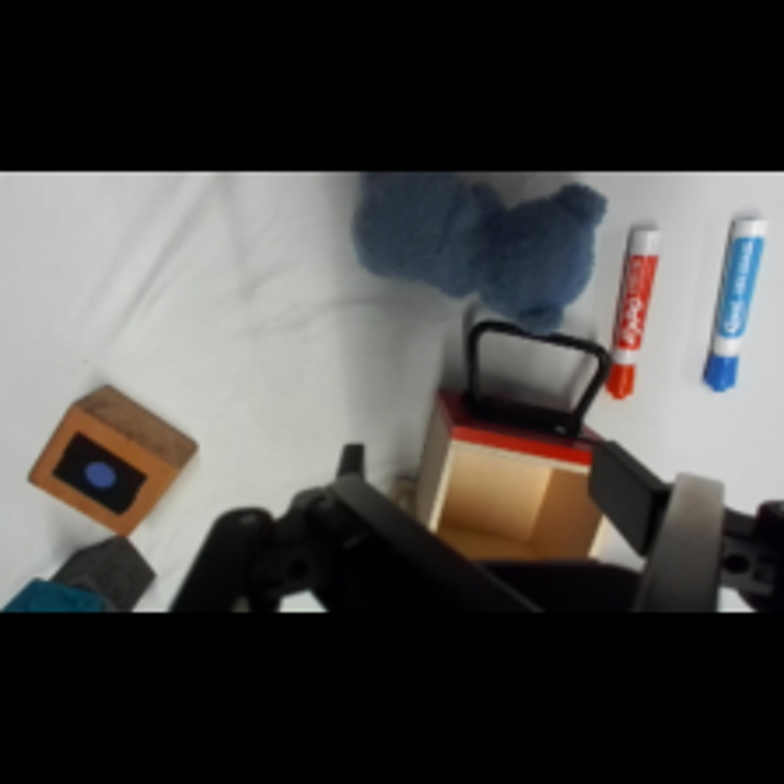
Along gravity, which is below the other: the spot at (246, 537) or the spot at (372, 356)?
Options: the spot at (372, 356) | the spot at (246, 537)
the spot at (372, 356)
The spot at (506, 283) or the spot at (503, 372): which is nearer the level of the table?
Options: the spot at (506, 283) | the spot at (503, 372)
the spot at (503, 372)
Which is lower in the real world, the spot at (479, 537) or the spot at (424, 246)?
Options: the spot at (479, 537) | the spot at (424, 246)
the spot at (479, 537)
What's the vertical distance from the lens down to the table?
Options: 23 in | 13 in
13 in
